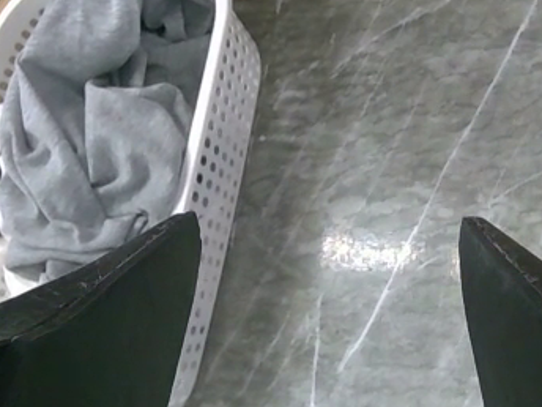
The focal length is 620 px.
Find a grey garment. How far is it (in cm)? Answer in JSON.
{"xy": [95, 123], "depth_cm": 36.4}
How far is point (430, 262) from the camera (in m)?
0.373
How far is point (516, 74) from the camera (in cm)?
39.0
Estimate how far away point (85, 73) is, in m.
0.398
